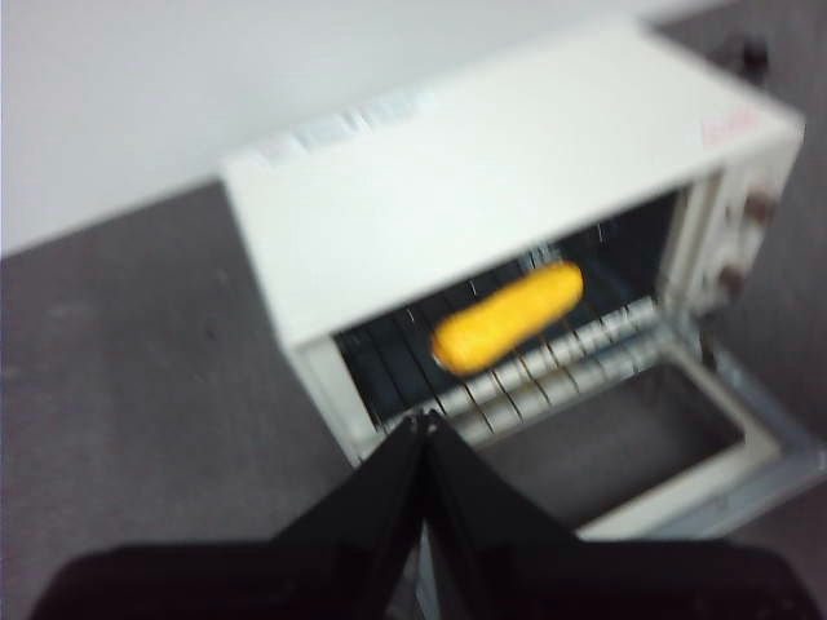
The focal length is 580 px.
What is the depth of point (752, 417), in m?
0.432
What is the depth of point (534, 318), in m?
0.427
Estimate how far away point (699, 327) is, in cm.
51.1
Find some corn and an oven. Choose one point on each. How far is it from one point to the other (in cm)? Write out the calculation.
Corn: at (507, 318), depth ≈ 41.7 cm
Oven: at (517, 154), depth ≈ 39.2 cm
Offset across the image ≈ 11.0 cm
Depth offset = 41.7 − 39.2 = 2.5 cm
Straight-line distance = √(offset across the image² + depth offset²) = √(11.0² + 2.5²) = 11.3 cm
